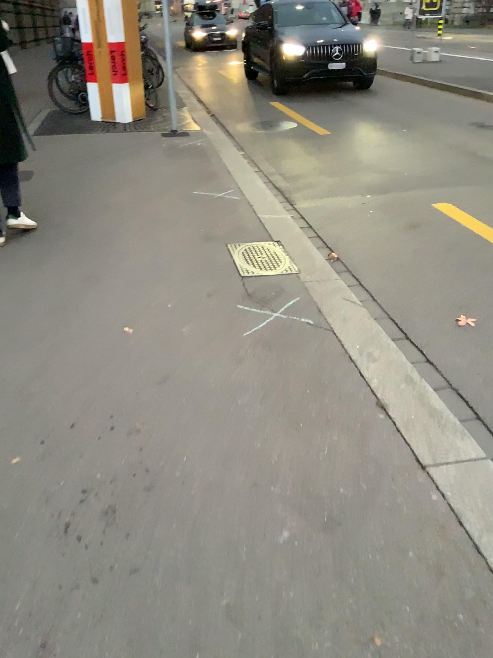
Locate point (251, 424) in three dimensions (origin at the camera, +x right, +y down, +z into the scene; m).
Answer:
(0.02, 0.38, 2.03)

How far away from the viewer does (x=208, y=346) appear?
2.49 metres

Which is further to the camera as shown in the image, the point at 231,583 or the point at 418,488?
the point at 418,488

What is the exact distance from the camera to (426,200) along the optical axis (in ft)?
15.2

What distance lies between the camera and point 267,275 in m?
3.21

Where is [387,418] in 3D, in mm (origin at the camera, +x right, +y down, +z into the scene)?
(541, 369, 2068)

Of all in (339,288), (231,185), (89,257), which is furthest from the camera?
(231,185)

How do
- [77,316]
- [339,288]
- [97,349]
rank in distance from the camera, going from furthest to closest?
[339,288], [77,316], [97,349]

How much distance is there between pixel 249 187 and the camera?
4809mm

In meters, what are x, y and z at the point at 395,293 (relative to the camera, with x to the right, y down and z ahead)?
(0.88, -0.17, 3.18)

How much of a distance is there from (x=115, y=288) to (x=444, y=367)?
1.76 meters

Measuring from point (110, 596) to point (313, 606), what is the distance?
528 millimetres

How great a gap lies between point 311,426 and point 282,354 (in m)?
0.50

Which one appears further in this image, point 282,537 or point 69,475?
point 69,475

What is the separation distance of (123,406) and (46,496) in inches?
19.0

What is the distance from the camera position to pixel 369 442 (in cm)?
195

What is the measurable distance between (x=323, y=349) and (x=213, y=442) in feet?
2.57

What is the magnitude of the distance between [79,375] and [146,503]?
0.79m

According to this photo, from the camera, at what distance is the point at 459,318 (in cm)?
284

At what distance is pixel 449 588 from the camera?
145 centimetres

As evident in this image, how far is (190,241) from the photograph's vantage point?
3.65m

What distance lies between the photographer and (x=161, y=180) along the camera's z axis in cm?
491
